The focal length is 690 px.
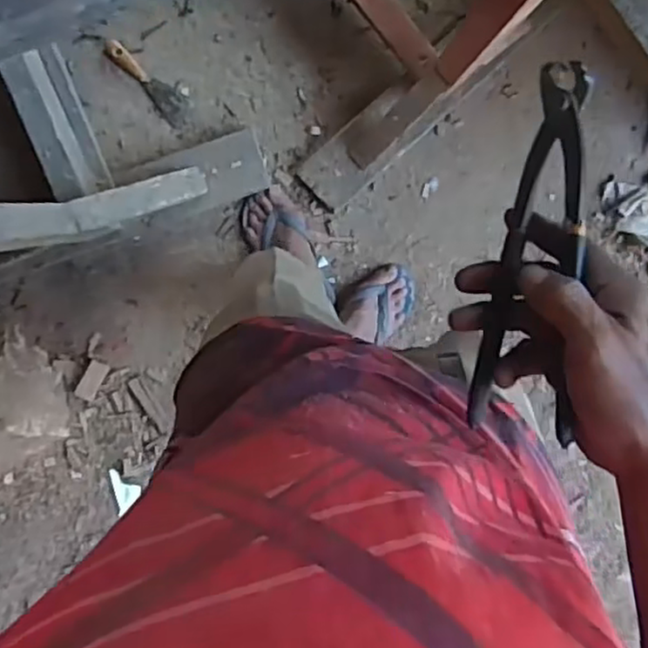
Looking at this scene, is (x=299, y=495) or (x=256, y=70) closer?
(x=299, y=495)

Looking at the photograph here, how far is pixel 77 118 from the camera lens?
1222mm

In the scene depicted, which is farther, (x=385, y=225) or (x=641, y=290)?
(x=385, y=225)

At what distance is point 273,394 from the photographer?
44.8cm

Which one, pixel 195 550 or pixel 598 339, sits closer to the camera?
pixel 195 550

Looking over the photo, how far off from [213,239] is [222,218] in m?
0.044

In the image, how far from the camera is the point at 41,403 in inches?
51.25

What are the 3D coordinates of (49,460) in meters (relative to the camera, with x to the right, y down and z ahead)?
(-0.484, 0.237, 1.313)

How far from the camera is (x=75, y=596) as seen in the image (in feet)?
0.941

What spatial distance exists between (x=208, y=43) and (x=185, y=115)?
137 millimetres

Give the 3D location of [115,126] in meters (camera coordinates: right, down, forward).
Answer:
(-0.379, -0.363, 1.276)

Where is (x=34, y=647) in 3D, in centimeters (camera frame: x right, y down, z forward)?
(-9.8, 10.9, 26.0)

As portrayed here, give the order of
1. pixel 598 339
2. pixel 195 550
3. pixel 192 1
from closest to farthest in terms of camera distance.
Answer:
pixel 195 550 < pixel 598 339 < pixel 192 1

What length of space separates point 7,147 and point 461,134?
0.884m

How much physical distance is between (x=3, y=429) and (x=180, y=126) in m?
0.614

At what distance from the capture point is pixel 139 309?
4.351 ft

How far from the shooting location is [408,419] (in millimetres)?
412

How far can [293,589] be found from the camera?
256 mm

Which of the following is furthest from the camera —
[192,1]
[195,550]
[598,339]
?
[192,1]

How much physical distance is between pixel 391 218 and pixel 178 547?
1.054 meters

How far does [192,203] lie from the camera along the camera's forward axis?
128.0cm

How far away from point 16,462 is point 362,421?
108.1cm

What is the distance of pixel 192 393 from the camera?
0.628m
